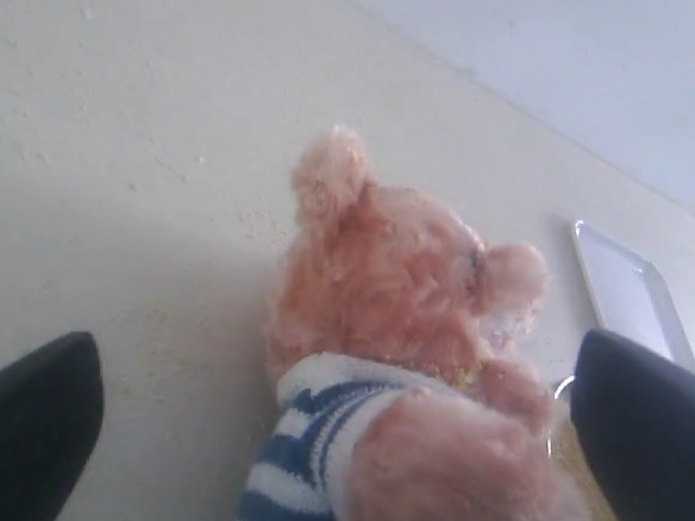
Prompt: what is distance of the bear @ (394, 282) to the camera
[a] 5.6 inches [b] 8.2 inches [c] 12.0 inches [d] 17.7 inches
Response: [b]

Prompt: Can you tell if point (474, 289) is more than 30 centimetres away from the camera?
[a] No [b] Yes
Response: [a]

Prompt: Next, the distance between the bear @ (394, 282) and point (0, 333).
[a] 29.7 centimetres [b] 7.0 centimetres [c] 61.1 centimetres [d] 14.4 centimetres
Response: [d]

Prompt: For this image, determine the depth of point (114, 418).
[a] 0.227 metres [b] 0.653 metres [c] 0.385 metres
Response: [a]

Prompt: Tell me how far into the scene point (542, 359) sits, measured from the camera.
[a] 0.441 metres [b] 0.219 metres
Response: [a]

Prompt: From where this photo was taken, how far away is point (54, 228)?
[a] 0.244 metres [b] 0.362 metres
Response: [a]

